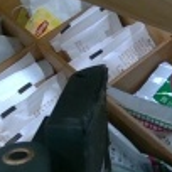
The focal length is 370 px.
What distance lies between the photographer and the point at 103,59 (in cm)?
24.8

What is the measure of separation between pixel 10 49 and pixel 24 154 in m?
0.219

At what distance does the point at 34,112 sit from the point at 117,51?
0.226 feet

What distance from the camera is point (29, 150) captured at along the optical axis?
7.2 centimetres

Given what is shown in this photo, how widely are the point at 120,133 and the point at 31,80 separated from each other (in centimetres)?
8.7

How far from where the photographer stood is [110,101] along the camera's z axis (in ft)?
0.676

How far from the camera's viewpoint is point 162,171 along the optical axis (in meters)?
0.173

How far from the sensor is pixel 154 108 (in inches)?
7.74

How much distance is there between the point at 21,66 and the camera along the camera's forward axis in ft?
0.839

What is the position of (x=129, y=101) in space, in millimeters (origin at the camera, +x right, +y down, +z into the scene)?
(24, 9, 203)

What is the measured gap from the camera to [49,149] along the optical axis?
74 mm

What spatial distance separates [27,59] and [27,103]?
0.121 ft

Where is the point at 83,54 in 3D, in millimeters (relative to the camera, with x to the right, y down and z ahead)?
(-1, -22, 257)

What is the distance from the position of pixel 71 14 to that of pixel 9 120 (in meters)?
0.102

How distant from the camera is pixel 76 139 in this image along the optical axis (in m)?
0.072

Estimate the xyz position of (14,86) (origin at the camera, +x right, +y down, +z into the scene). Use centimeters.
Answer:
(-4.6, 0.0, 25.0)

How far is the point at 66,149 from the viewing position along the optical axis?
0.074 m

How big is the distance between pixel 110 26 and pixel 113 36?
1.2cm
